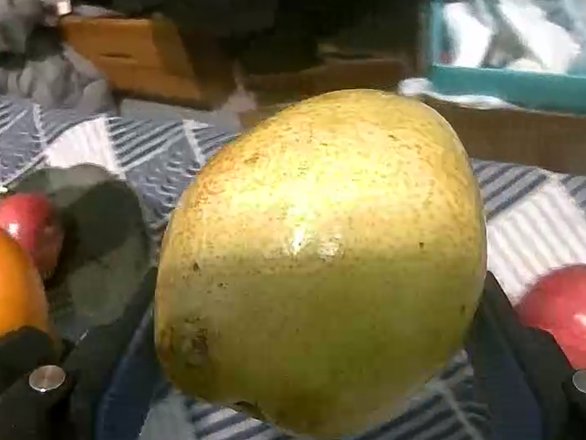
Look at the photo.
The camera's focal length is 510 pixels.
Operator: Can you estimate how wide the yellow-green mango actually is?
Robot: About 2.5 in.
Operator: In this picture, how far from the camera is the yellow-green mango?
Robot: About 3.2 in.
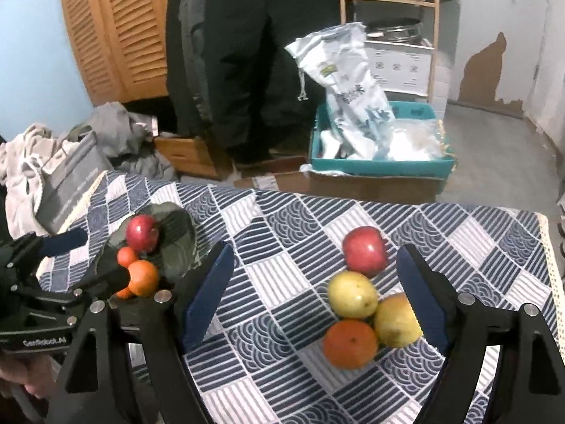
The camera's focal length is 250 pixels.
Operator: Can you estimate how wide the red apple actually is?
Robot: About 2.3 in.
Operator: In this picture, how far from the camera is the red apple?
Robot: About 12.5 in.
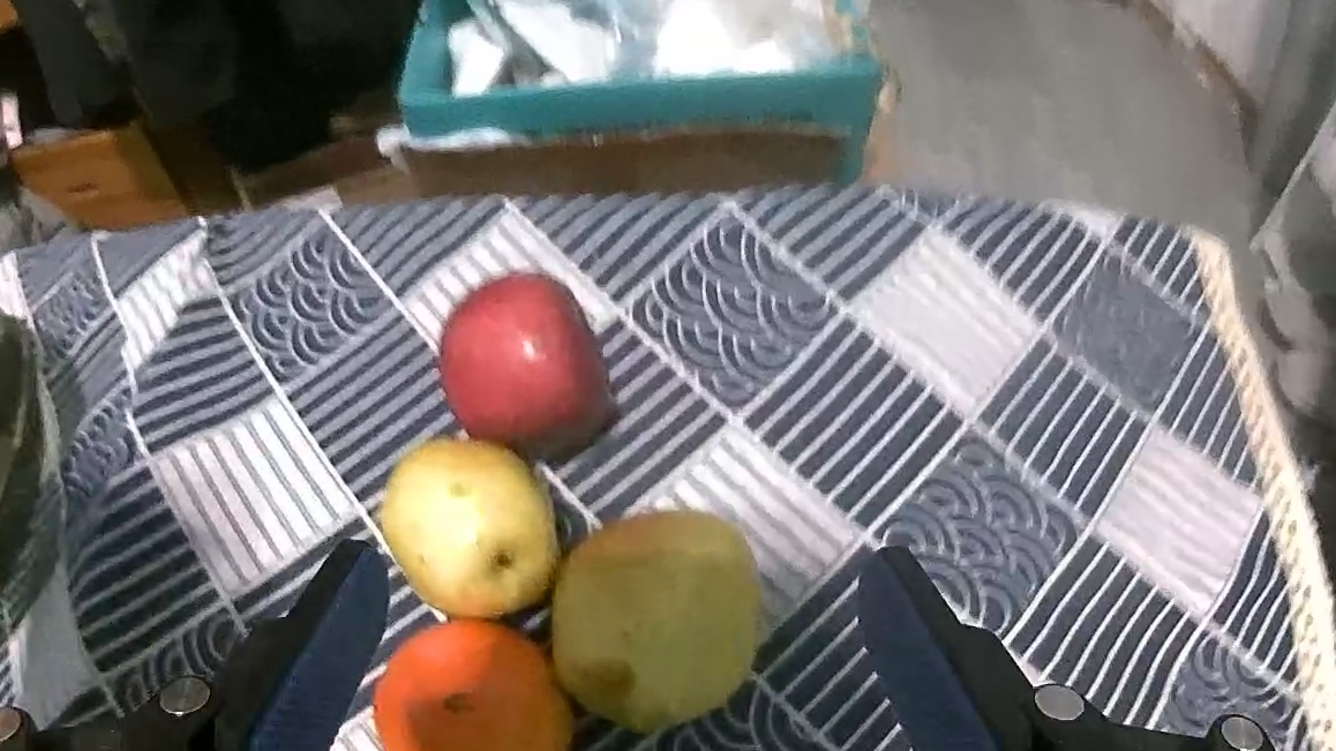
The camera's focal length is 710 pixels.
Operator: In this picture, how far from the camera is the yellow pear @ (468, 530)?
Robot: About 8.5 in.
